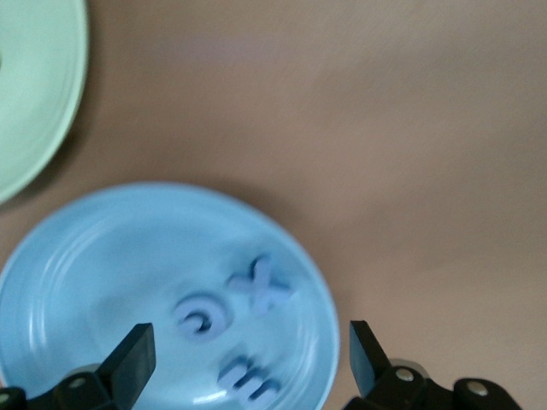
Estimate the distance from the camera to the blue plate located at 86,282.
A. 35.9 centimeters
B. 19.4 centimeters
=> B
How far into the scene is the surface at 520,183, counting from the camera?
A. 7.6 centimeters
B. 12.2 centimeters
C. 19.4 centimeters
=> C
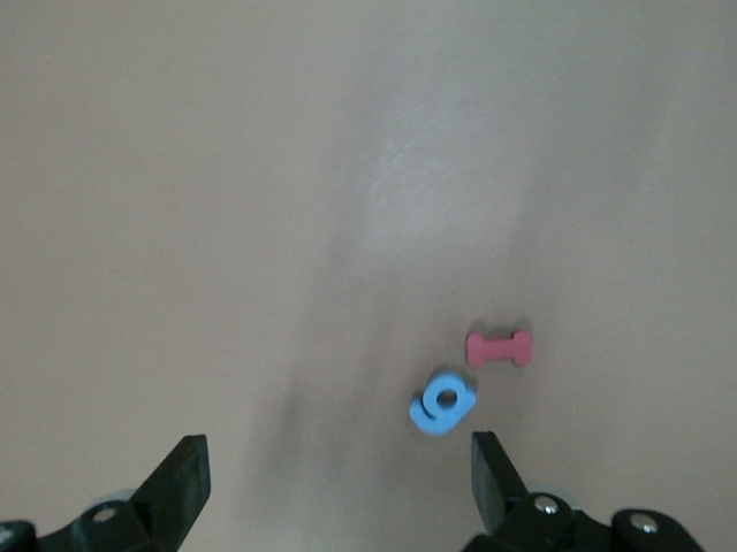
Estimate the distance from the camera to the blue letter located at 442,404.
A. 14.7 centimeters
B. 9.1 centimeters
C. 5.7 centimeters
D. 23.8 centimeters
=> D
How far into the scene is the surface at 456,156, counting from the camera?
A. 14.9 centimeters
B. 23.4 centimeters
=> B
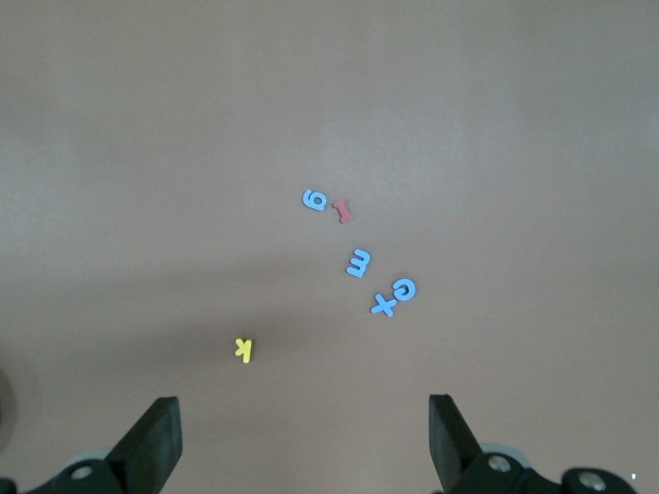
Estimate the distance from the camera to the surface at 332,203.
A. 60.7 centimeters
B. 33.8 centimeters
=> A
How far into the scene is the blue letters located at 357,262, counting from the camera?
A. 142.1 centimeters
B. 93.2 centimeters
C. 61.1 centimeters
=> C
